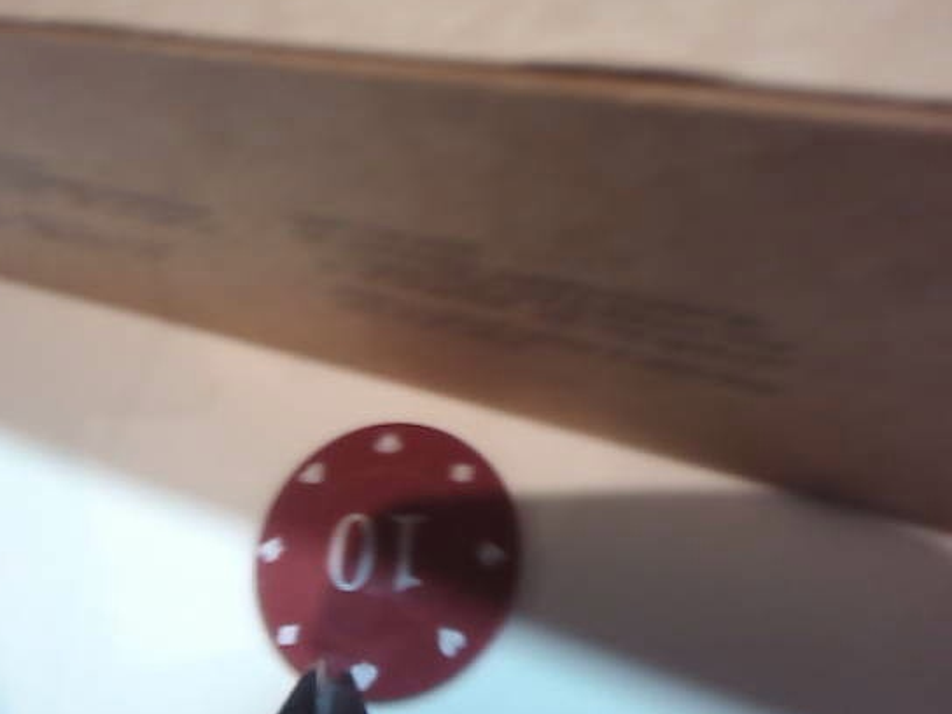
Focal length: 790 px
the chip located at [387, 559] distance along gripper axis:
0.019 meters
